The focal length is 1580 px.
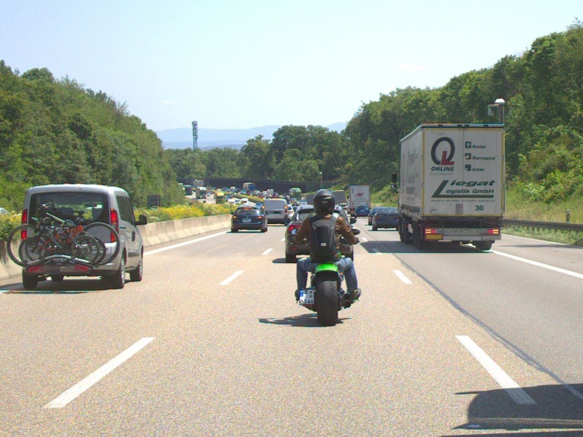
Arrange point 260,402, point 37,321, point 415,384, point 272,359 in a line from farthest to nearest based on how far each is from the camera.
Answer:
point 37,321
point 272,359
point 415,384
point 260,402

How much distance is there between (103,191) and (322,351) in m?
11.9

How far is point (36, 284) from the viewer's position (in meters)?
27.0

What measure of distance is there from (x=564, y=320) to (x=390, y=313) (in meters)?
2.33

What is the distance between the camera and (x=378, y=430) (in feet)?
33.6

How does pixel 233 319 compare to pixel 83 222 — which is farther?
pixel 83 222

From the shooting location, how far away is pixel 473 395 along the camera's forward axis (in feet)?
39.6

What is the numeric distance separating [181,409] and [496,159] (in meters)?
37.6

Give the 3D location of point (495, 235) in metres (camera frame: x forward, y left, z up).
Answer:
(48.10, -6.24, -0.52)

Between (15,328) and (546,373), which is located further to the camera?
(15,328)

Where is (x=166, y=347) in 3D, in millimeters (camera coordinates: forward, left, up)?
(16147, 1271, -1311)

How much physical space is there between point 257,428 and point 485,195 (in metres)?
38.3

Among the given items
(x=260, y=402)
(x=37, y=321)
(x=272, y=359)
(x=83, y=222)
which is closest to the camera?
(x=260, y=402)

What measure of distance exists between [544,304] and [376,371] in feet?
30.6

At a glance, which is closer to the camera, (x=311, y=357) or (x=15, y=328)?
(x=311, y=357)

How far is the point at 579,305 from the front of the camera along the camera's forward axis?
22.5 m

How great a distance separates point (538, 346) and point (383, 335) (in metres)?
2.02

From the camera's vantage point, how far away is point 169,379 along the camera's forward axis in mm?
13094

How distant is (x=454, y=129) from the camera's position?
48160 millimetres

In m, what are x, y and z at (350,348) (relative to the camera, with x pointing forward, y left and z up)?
(15.90, -0.60, -1.31)

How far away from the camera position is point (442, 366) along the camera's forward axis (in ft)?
46.8

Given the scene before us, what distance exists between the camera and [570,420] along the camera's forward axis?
35.2 ft

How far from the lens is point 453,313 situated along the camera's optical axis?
2061 centimetres
